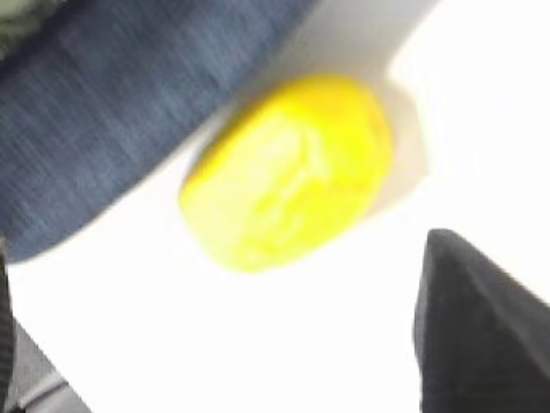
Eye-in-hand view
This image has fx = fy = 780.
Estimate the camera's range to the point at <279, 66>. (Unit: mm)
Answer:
about 237 mm
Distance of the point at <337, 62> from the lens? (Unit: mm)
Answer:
about 228 mm
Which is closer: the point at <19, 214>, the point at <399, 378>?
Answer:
the point at <19, 214>
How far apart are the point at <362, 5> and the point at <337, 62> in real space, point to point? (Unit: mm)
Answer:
about 18 mm
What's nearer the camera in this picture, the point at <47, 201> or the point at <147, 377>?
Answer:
the point at <47, 201>
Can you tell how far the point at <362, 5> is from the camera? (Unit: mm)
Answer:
about 220 mm
